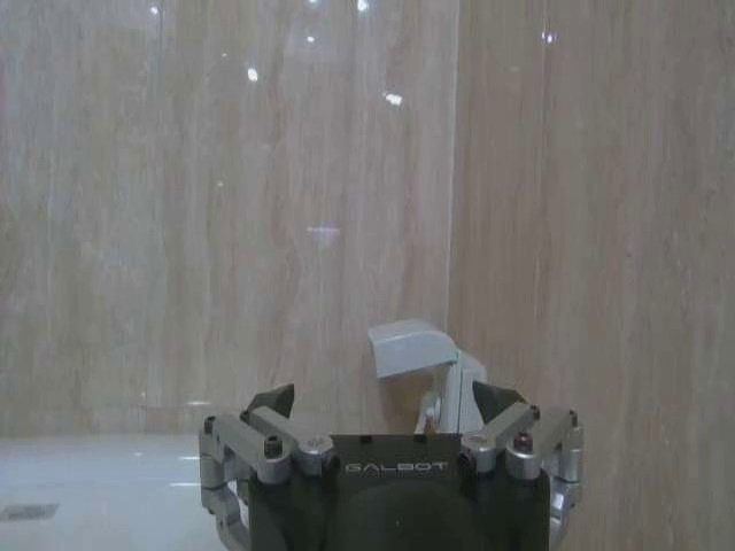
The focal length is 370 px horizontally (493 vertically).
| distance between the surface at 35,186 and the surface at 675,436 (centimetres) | 77.2 |
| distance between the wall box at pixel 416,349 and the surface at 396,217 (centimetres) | 19.3 |
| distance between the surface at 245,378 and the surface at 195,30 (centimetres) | 41.3 |
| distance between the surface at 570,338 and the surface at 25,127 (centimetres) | 74.3 |
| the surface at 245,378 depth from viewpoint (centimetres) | 56.9 |
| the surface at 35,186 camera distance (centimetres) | 53.4 |
